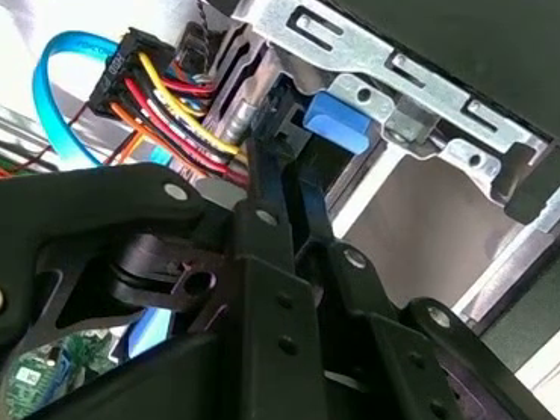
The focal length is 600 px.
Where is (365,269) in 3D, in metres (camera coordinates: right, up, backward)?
(0.017, -0.012, -0.125)

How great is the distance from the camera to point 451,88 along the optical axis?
0.139 meters

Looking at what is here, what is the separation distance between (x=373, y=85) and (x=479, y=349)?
67 mm

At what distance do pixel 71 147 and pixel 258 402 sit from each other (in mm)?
101

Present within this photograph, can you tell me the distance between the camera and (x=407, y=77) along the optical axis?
0.452 ft

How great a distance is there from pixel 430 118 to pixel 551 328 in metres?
0.068

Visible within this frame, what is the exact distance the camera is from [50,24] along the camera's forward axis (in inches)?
11.03

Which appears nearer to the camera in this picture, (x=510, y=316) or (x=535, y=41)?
(x=535, y=41)

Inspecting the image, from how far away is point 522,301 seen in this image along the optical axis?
16.5 cm

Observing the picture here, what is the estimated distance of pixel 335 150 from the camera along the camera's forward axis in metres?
0.162

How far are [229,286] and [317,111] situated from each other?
0.065m

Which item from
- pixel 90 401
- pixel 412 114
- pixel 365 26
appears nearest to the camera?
pixel 90 401

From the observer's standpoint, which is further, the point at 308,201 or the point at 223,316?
the point at 308,201

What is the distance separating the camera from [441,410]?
0.087 meters

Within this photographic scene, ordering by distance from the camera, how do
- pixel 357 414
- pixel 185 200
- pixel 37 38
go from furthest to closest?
1. pixel 37 38
2. pixel 185 200
3. pixel 357 414

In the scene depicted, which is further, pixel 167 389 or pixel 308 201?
pixel 308 201

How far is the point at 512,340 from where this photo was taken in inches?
6.76

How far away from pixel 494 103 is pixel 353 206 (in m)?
0.046

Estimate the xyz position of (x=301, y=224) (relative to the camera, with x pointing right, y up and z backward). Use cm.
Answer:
(0.5, -0.3, -13.6)

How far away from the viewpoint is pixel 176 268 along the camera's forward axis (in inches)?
4.24

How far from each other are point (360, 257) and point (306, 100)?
0.047 meters

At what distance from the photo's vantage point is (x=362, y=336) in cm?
10.3

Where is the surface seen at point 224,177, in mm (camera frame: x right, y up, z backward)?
(-16, 9, -168)
